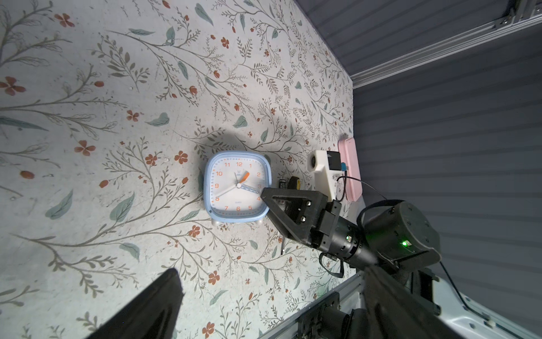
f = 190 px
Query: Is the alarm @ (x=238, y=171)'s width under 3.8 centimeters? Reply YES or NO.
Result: NO
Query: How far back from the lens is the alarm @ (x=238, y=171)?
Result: The camera is 25.1 centimeters from the alarm @ (x=238, y=171).
